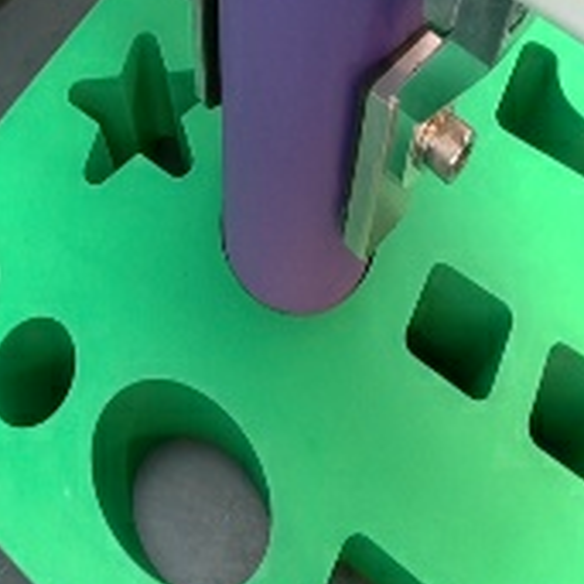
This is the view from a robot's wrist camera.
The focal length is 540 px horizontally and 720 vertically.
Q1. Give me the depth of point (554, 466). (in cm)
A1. about 15.5cm

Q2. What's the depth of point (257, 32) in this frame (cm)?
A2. about 11.1cm

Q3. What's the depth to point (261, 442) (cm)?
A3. about 15.4cm

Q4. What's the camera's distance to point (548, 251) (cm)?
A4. about 17.8cm

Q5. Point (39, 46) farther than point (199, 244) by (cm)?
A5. about 9.3cm

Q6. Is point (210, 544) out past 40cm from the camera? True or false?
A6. false

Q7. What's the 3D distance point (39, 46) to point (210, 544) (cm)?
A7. about 20.9cm

